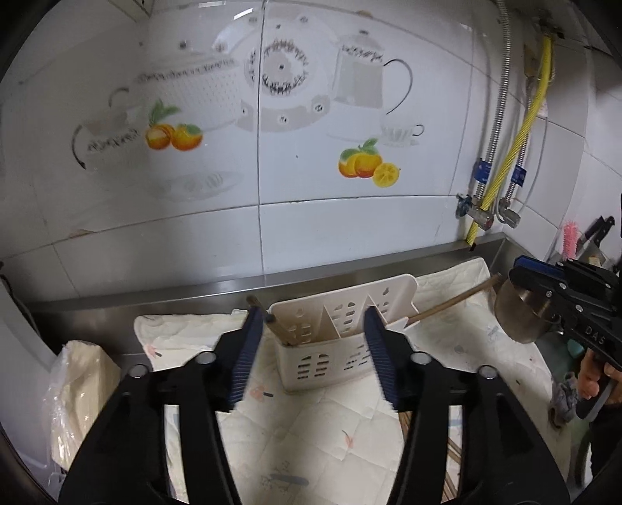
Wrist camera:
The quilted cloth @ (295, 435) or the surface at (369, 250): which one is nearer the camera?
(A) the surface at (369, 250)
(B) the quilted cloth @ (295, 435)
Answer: (B)
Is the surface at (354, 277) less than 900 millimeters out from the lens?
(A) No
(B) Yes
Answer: (B)
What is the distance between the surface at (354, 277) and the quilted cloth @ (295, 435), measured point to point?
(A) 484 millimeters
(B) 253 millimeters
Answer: (B)
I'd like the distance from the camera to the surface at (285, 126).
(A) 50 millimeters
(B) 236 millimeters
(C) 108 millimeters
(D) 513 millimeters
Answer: (B)
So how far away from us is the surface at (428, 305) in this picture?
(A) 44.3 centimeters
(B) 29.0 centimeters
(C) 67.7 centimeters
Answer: (A)
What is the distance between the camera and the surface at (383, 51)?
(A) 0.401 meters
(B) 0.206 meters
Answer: (B)
